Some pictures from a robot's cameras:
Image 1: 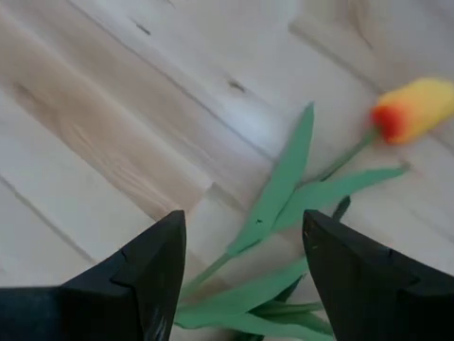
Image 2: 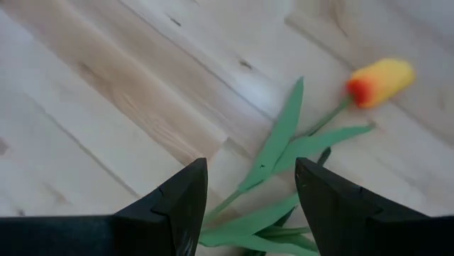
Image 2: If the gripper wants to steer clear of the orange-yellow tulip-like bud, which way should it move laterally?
left
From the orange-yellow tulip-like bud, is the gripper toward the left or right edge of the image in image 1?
left
